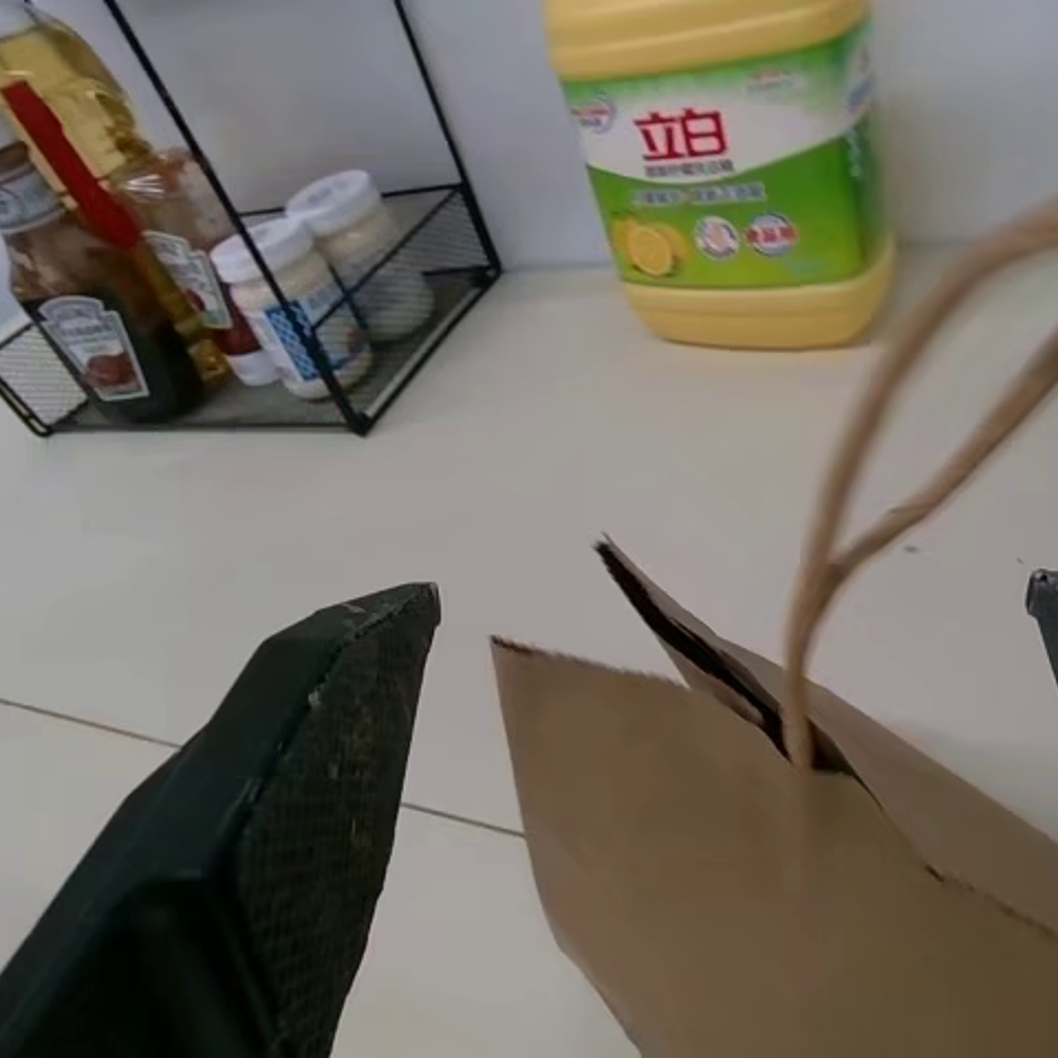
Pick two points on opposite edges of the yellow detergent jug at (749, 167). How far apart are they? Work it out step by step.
True size: about 14.2 cm
Edges: (592, 182), (877, 156)
Size in pixels = sqrt((877 - 592)^2 + (182 - 156)^2) = 286 px
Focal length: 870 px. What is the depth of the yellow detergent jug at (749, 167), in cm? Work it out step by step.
Depth = focal length * true size / size in pixels = 870 * 14.2 / 286 = 43.2 cm
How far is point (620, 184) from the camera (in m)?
0.440
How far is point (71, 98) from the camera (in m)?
0.521
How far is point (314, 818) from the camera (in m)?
0.068
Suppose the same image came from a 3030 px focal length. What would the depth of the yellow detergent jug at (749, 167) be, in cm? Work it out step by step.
Depth = focal length * true size / size in pixels = 3030 * 14.2 / 286 = 150.4 cm
